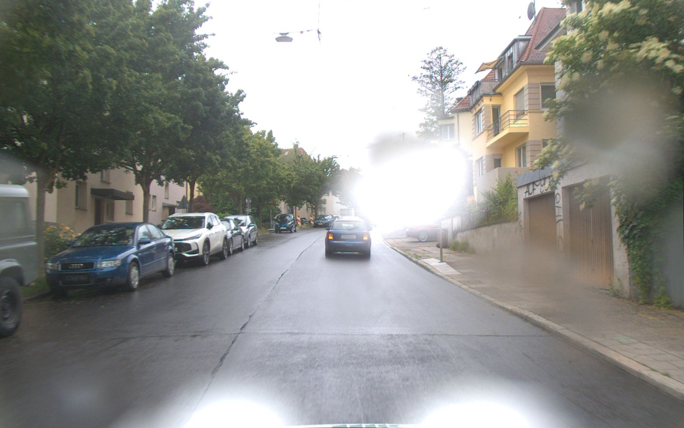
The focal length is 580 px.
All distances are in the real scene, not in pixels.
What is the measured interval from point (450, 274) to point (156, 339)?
32.6ft

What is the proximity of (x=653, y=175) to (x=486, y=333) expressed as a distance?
4.54 metres

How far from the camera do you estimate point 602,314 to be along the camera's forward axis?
28.5ft

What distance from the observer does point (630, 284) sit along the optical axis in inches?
417

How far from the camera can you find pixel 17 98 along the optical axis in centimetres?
1232

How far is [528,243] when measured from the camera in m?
16.1

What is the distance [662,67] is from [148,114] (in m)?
11.4

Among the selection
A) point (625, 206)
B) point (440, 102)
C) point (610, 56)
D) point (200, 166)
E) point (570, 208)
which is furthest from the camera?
point (440, 102)

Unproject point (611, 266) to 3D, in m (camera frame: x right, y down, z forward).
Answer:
(5.29, 1.08, 11.56)

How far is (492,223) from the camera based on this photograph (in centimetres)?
1946

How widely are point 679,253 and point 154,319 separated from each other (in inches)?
324

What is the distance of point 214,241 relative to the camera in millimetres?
19403

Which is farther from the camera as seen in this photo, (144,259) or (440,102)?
(440,102)

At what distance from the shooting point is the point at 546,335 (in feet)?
24.7

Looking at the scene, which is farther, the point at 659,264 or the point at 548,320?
the point at 659,264

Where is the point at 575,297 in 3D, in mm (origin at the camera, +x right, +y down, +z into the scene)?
(4245, 1546, 10714)

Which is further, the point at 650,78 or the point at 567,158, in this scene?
the point at 567,158

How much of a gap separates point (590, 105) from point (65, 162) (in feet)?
43.4

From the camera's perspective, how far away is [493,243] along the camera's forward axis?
19.5 m

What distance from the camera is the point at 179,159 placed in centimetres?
2496

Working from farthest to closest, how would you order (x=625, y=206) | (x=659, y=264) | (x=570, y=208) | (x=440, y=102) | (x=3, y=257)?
(x=440, y=102), (x=570, y=208), (x=625, y=206), (x=659, y=264), (x=3, y=257)

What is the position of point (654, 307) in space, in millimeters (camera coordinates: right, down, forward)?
(4907, 1486, 9209)

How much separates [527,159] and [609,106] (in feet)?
74.8
